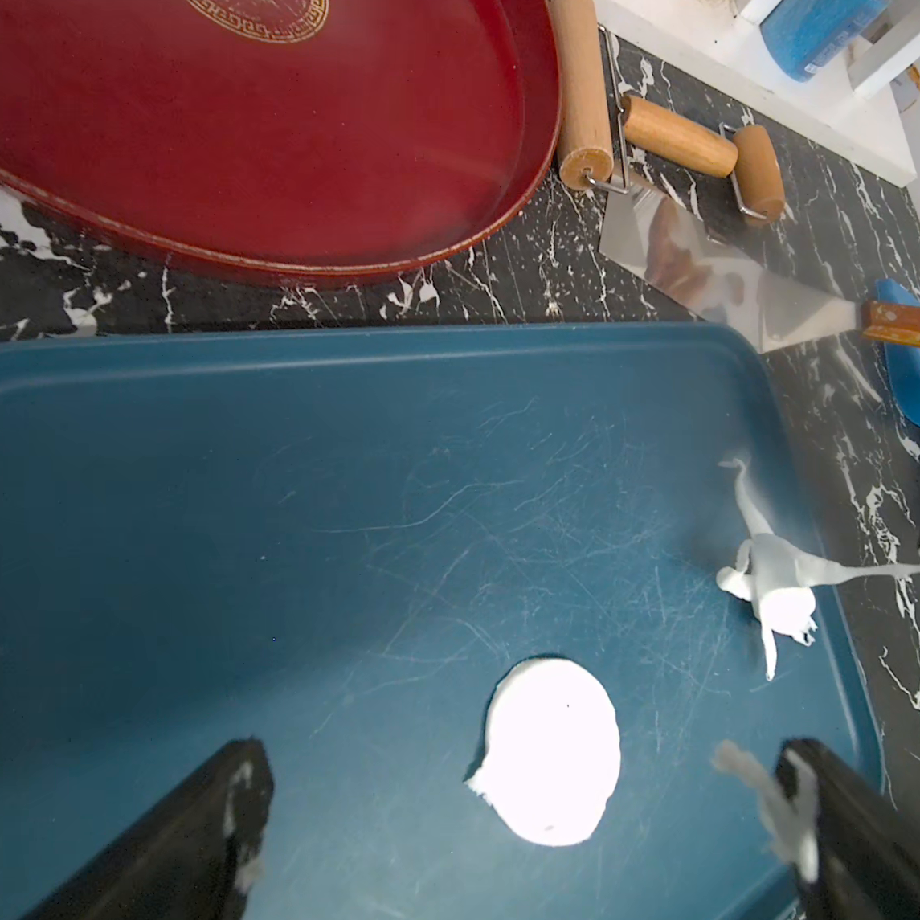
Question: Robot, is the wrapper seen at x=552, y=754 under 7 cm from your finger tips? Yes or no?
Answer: no

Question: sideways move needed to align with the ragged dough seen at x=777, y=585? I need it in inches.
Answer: Close to 5.0 in right.

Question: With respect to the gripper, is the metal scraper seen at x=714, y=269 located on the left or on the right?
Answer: Hmm, right.

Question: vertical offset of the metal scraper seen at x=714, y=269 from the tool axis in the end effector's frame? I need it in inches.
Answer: It's 1.4 in up in the gripper's frame.

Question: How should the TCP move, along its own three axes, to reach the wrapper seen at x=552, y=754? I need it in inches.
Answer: Move 0.4 in right, 3.9 in down and 3.0 in forward.

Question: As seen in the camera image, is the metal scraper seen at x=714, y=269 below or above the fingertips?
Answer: The metal scraper seen at x=714, y=269 appears above the fingertips in the camera image.

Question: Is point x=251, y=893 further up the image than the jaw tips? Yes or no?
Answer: No.

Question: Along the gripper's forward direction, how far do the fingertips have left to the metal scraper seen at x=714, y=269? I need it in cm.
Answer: It's 30.5 cm.

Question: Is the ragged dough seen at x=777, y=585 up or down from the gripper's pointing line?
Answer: Move the gripper down.

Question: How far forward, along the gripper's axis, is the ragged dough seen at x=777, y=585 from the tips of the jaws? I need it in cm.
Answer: Still 15.7 cm.

